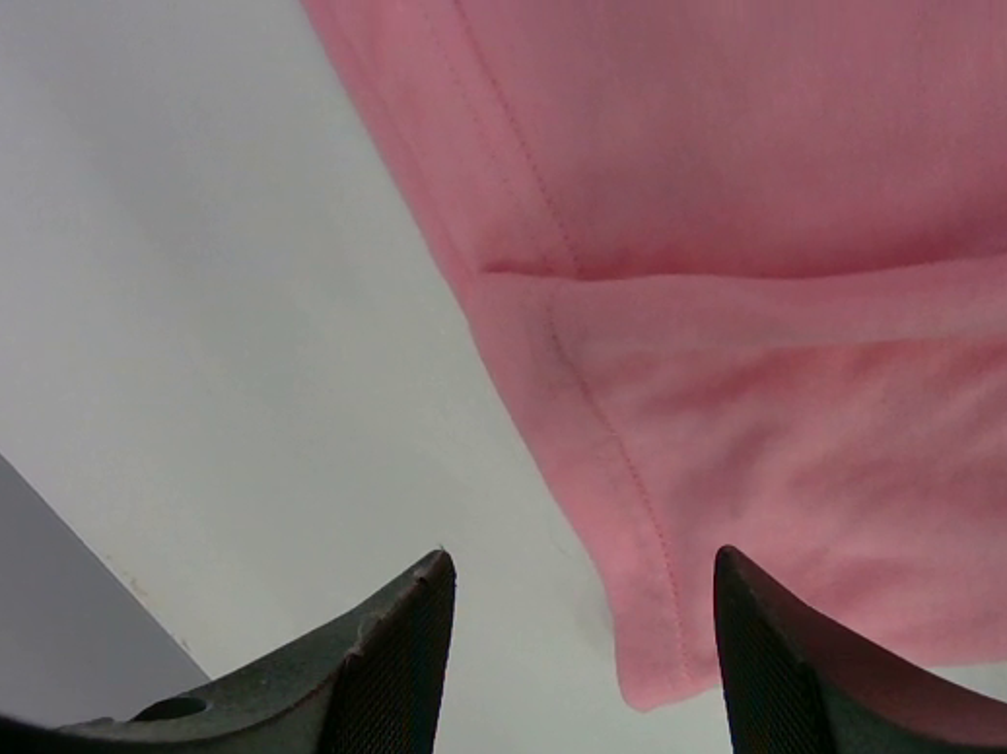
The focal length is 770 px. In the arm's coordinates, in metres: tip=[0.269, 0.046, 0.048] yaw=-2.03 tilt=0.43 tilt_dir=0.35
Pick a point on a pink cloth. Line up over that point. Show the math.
Pink cloth: at (821, 280)
Going straight down, the gripper lands at: (628, 463)
Gap right in the image ≈ 0.036 m
Gap up in the image ≈ 0.048 m
Image right, in the arm's axes = (cos(yaw), sin(yaw)) = (cos(-2.03), sin(-2.03)) = (-0.443, -0.896)
Image up, in the arm's axes = (-sin(yaw), cos(yaw)) = (0.896, -0.443)
Move = gap right × image right + gap up × image up = 0.036 × (-0.443, -0.896) + 0.048 × (0.896, -0.443) = (0.027, -0.054) m
New position = tip + move = (0.269, 0.046) + (0.027, -0.054) = (0.296, -0.008) m
Distance to move = √(0.027² + (-0.054)²) = 0.060 m
Lined up to begin with (within 0.02 m)? 0.060 ≥ 0.02, so no
